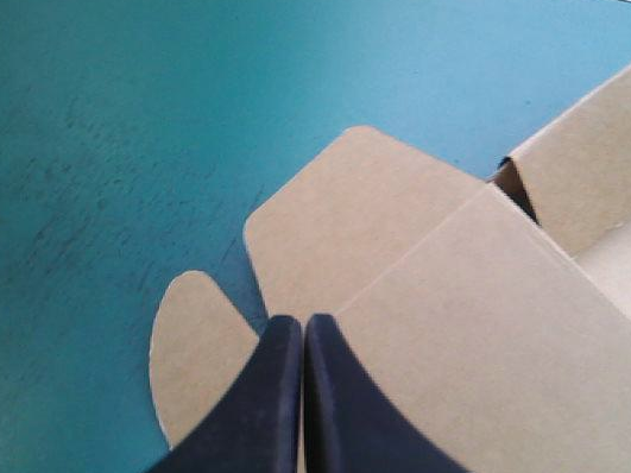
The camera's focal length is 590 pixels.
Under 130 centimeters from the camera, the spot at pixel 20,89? yes
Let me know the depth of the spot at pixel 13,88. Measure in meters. 0.533 meters
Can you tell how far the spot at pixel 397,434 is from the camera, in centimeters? 7.9 centimeters
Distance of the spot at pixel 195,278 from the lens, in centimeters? 45.6 centimeters
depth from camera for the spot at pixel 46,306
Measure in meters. 0.452 meters
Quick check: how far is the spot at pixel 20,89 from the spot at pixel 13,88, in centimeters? 0.7 centimeters
